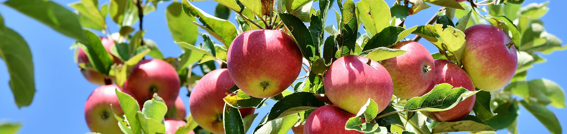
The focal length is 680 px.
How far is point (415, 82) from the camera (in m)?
0.681
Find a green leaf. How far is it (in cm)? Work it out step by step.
Pixel: (439, 98)
Opposite edges: (403, 107), (479, 90)
Span in pixels = √((479 - 403)² + (107 - 90)²) = 78 px
Actual span ≈ 7.3 cm
Distance = focal length · actual span / span in pixels = 680 · 7.3 / 78 = 63.6 cm
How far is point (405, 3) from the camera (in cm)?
80.0
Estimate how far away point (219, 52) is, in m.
0.829
